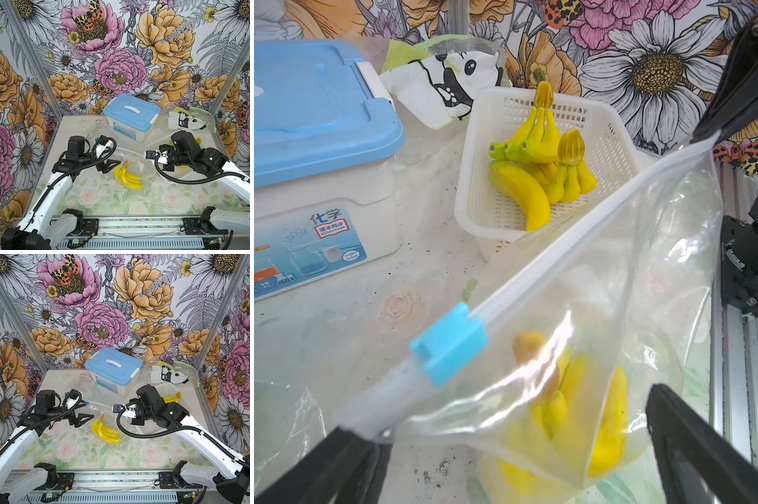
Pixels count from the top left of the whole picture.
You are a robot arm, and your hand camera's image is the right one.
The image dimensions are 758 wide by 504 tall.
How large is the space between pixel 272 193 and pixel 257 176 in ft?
0.093

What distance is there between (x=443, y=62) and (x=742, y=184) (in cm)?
70.5

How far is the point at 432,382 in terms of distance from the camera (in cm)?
7.0

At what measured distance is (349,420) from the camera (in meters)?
0.077

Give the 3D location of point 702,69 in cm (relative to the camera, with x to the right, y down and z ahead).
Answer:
(42.5, -36.8, 56.9)

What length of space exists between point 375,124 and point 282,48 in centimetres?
19.9

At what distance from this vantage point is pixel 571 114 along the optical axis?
543 millimetres

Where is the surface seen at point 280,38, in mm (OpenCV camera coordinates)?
(-355, -320, 467)

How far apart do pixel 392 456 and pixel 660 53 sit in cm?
80.1

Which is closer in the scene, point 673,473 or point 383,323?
point 673,473

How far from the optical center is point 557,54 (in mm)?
689

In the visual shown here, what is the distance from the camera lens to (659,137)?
2.265 feet

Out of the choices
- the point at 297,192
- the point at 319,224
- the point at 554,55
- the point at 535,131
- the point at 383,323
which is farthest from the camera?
the point at 554,55

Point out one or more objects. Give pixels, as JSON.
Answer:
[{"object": "blue slider", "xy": [449, 343]}, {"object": "zip strip", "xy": [541, 262]}, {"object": "zip-top bag", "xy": [612, 306]}]

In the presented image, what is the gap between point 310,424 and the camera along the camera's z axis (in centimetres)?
29.0

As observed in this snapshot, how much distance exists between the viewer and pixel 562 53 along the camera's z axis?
0.684m

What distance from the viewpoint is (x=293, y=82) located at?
0.316m

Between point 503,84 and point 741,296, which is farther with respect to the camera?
point 503,84
